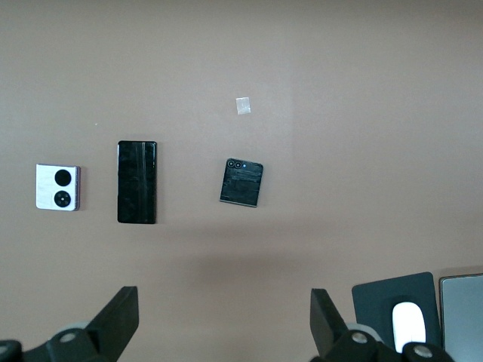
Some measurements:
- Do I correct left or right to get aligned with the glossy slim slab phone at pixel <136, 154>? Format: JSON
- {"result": "left"}
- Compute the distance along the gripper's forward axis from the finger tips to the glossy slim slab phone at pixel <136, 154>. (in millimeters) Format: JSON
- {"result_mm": 388}
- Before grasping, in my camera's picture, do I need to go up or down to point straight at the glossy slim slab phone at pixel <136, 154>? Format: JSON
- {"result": "up"}
